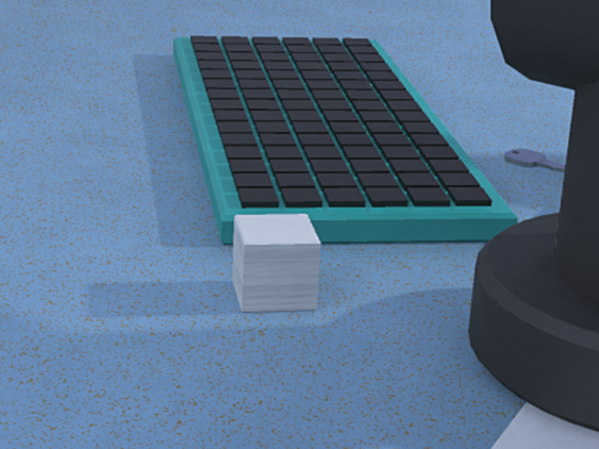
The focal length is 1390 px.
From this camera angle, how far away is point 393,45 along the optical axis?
92.4 cm

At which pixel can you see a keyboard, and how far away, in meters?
(329,143), 0.673 meters

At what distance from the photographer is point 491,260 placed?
0.50 metres

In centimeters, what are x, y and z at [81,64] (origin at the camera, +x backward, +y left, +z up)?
(-84.1, 13.2, 9.7)

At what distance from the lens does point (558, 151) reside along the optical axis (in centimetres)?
73.3

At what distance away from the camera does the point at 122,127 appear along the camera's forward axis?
73.3 cm

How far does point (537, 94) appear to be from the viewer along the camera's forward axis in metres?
0.83

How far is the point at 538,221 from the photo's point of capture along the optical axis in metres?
0.54

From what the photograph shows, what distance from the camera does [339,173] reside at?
2.076 ft

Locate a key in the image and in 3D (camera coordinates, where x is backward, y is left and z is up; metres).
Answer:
(531, 160), at (-0.709, -0.119, 0.033)

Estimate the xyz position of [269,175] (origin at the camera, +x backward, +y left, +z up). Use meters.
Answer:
(-0.635, 0.014, 0.023)

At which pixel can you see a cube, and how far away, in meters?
(276, 263), 0.525 meters

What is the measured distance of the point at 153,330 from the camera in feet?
1.69

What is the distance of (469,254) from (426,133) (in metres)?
0.12
